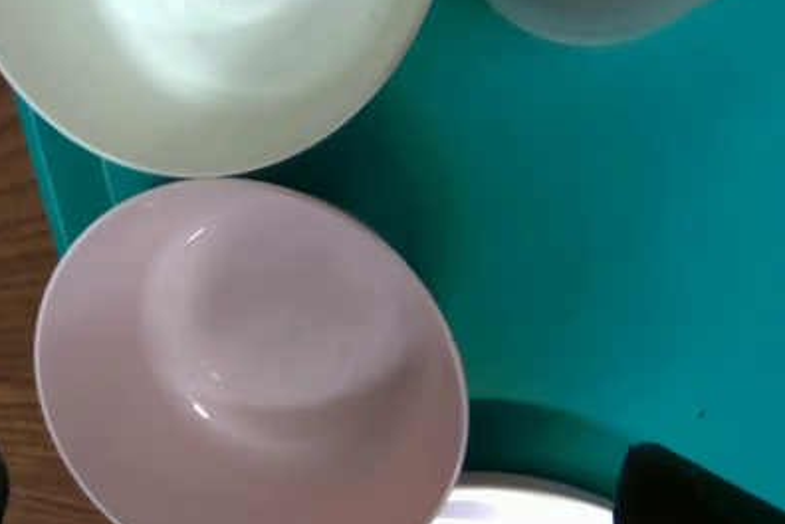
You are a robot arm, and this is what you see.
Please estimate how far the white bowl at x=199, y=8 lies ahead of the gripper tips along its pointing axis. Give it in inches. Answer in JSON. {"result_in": 5}
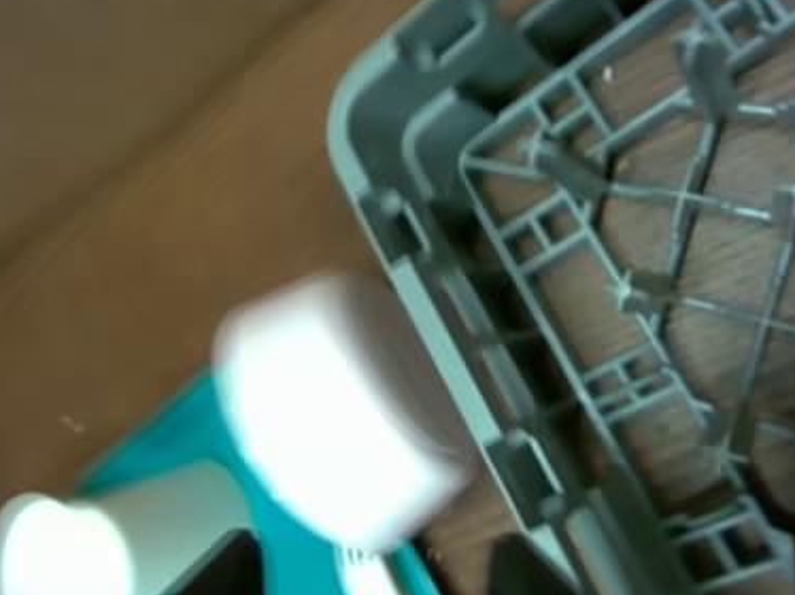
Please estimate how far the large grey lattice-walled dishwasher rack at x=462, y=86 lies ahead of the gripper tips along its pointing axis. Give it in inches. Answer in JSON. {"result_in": 8}
